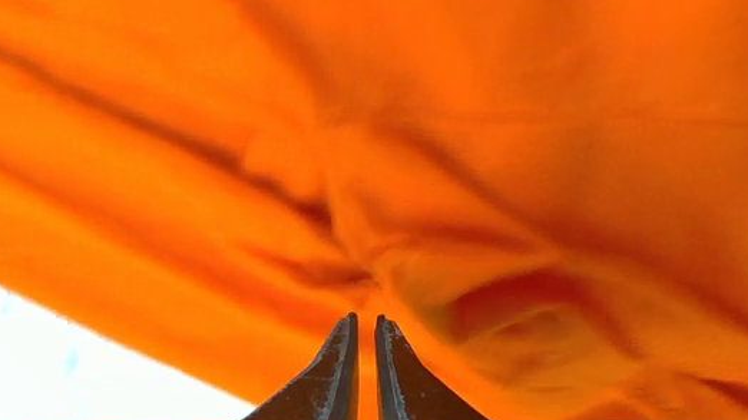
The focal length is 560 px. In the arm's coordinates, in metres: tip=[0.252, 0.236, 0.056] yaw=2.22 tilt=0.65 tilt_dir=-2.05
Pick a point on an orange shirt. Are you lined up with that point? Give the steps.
Orange shirt: at (535, 134)
Where the gripper would land if lowered vertically: (398, 292)
Gap right in the picture ≈ 0.038 m
Gap up in the picture ≈ 0.050 m
Picture right, in the arm's axes = (cos(yaw), sin(yaw)) = (cos(2.22), sin(2.22)) = (-0.605, 0.797)
Picture up, in the arm's axes = (-sin(yaw), cos(yaw)) = (-0.797, -0.605)
Move = gap right × picture right + gap up × picture up = 0.038 × (-0.605, 0.797) + 0.050 × (-0.797, -0.605) = (-0.063, 0.000) m
Target = tip + move = (0.252, 0.236) + (-0.063, 0.000) = (0.189, 0.236) m
Length of the move = √((-0.063)² + 0.000²) = 0.063 m
Lined up (within 0.02 m)? 0.063 ≥ 0.02, so no
